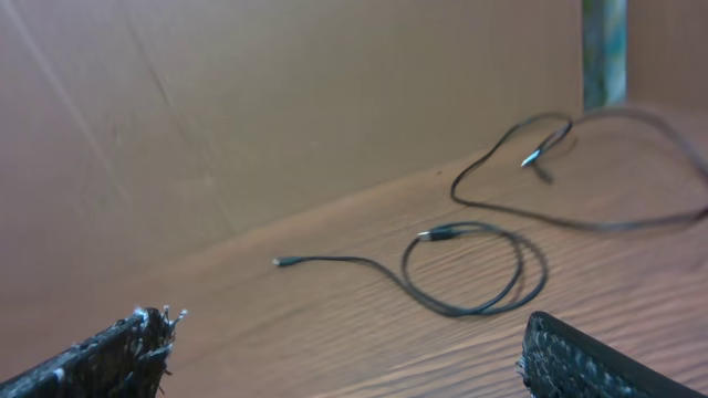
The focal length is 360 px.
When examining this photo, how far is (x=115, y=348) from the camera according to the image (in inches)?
2.85

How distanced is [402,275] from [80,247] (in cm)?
57.9

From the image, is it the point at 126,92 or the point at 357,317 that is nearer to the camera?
the point at 357,317

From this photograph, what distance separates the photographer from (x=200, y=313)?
1.513 ft

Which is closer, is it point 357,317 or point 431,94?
point 357,317

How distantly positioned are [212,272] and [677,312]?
1.757 feet

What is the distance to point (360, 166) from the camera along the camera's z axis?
2.067 feet

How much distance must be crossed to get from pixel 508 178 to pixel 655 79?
309 millimetres

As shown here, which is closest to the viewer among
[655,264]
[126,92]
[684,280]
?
[684,280]

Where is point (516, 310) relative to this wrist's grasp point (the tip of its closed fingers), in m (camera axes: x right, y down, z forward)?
(0.144, 0.063, 0.216)

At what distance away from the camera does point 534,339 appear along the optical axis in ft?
0.30

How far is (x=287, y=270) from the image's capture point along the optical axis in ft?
1.60

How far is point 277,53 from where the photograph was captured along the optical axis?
54.8cm

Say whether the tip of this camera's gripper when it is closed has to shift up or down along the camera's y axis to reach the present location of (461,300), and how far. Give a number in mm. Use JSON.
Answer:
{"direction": "down", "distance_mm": 63}

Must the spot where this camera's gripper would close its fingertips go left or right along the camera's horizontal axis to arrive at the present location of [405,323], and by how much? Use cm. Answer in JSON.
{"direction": "right", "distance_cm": 5.2}

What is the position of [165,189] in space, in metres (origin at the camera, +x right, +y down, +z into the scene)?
(-0.314, -0.013, 0.605)

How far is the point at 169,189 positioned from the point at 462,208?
47.5cm

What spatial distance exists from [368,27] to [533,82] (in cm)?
30.0

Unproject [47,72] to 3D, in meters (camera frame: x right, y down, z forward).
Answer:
(-0.446, -0.184, 0.522)

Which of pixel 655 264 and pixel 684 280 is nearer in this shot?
pixel 684 280

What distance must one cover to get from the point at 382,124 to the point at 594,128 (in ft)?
1.12

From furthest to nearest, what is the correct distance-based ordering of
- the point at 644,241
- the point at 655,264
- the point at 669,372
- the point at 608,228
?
the point at 608,228 → the point at 644,241 → the point at 655,264 → the point at 669,372

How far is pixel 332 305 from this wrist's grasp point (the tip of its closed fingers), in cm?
31.0

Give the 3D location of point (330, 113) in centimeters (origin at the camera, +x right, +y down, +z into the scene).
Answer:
(-3.4, -13.9, 59.1)

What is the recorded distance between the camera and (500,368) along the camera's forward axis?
26.9 cm

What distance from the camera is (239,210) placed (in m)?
0.64

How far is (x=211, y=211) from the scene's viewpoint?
2.066ft
